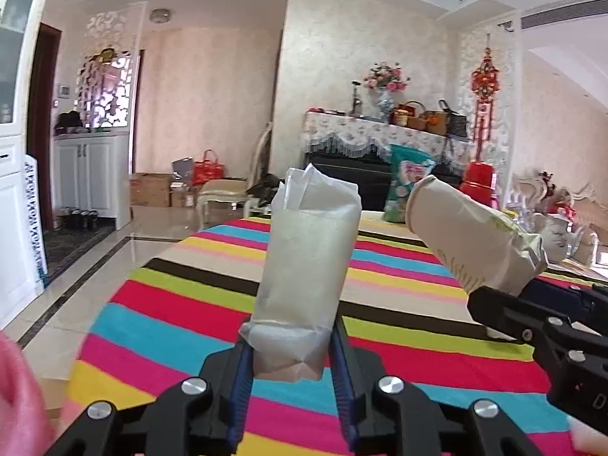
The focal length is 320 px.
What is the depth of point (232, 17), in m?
2.937
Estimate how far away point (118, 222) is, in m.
2.836
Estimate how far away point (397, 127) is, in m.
2.380
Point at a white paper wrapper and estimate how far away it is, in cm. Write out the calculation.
Location: (315, 210)
Endpoints: (264, 266), (342, 286)
Size in the image = √((342 − 264)² + (286 − 266)²) = 81 px
Physical size ≈ 2.9 cm
Distance from the camera = focal length × physical size / size in the image = 320 × 2.9 / 81 = 11.5 cm
